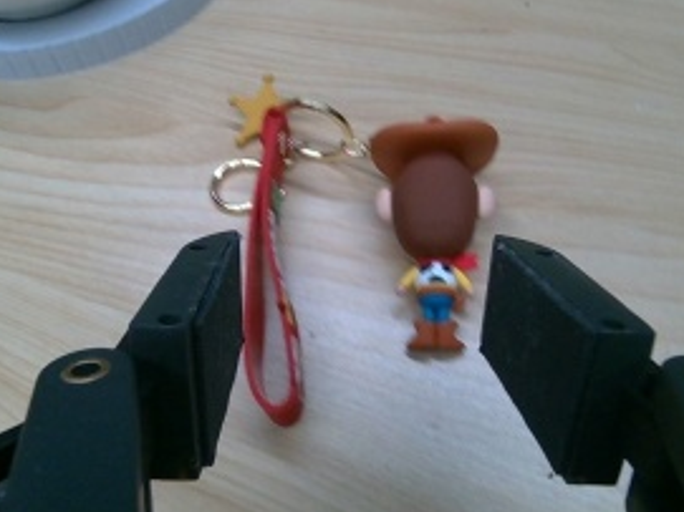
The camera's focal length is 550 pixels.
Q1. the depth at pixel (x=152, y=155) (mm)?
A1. 210 mm from the camera.

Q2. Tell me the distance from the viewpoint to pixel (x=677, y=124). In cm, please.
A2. It's about 20.8 cm away.

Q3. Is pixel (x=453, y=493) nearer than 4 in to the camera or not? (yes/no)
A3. No

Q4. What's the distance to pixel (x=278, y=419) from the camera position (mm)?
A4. Estimated at 146 mm.

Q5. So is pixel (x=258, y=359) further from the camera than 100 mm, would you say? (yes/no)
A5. Yes

